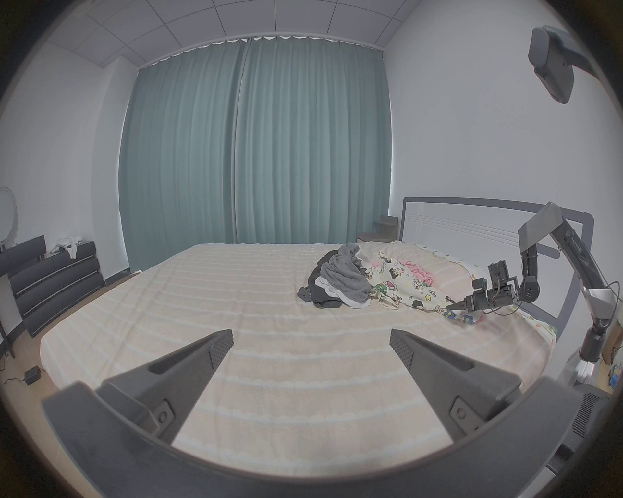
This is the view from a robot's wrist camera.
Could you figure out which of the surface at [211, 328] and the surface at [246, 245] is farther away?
The surface at [246, 245].
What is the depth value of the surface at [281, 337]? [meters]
0.420 m.
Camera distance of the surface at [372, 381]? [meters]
0.286 m.
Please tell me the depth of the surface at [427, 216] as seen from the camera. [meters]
1.157 m.
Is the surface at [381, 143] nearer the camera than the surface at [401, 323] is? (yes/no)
No.
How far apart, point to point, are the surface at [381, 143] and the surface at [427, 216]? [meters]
1.027 m.
